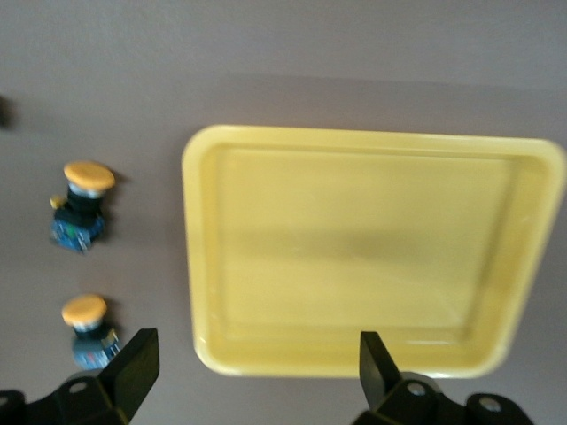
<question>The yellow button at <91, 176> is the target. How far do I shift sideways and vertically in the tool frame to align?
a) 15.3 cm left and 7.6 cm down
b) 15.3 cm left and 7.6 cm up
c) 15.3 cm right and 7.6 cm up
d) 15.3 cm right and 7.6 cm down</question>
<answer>b) 15.3 cm left and 7.6 cm up</answer>
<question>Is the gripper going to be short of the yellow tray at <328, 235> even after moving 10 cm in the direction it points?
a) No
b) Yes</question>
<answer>b) Yes</answer>
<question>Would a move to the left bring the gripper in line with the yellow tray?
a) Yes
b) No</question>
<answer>b) No</answer>
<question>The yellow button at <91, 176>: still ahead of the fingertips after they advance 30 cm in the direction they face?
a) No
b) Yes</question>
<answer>a) No</answer>
